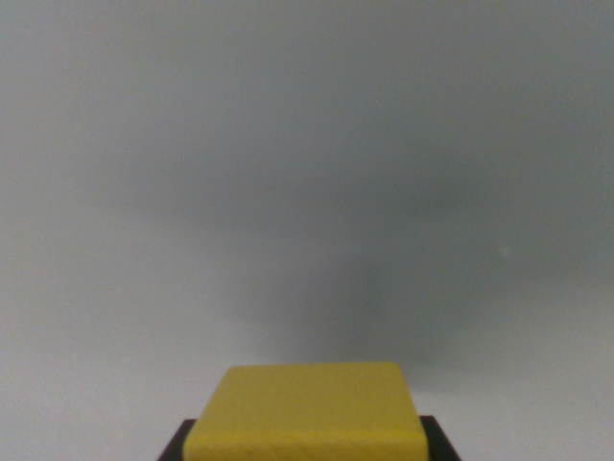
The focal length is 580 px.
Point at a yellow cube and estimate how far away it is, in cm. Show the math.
Location: (320, 412)
Opposite edges: (204, 411), (415, 411)
Span in the image = 415 - 204 = 211 px
Physical span ~ 4.3 cm
Depth = focal length * physical span / span in the image = 580 * 4.3 / 211 = 11.8 cm
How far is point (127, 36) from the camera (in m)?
0.189
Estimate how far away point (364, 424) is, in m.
0.114
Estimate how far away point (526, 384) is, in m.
0.192
